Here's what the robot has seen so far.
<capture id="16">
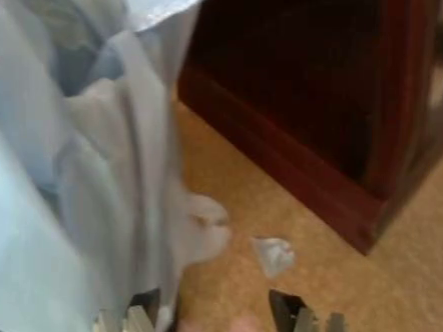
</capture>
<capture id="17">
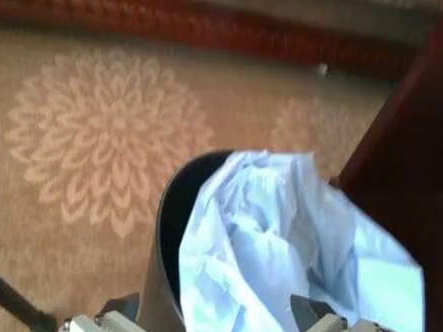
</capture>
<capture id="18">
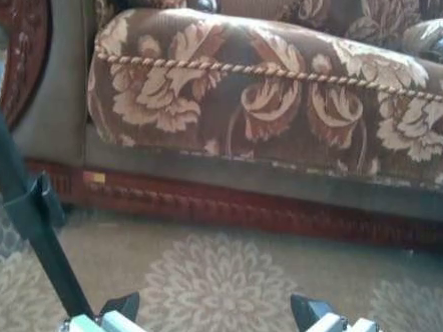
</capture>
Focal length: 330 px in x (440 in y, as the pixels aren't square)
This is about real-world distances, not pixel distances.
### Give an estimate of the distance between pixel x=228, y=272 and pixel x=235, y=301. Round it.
Roughly 0.08 metres.

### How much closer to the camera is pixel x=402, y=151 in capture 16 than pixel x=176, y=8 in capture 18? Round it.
0.42 metres.

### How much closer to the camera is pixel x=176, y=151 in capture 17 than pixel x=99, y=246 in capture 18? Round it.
0.13 metres.

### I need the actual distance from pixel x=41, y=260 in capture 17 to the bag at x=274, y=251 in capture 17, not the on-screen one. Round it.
Roughly 0.41 metres.

